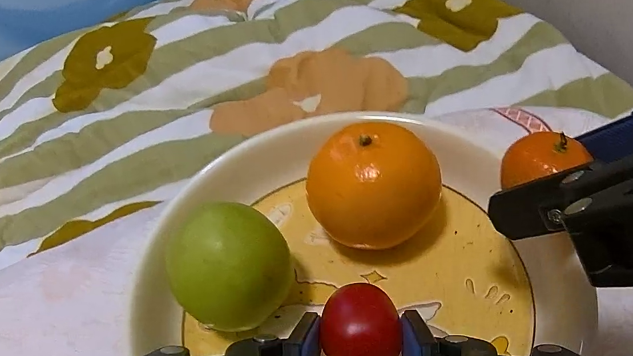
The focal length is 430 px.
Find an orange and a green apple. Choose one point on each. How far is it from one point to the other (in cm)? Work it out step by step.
Orange: pixel (374, 183), depth: about 17.7 cm
Green apple: pixel (228, 258), depth: about 15.5 cm
Offset in the image plane: about 6.3 cm
Depth offset = 17.7 - 15.5 = 2.2 cm
Distance = sqrt(offset in the image plane^2 + depth offset^2) = sqrt(6.3^2 + 2.2^2) = 6.7 cm
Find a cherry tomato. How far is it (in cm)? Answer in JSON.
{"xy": [358, 325], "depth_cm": 13.8}
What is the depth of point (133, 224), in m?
0.24
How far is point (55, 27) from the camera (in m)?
0.97
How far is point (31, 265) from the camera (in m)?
0.23
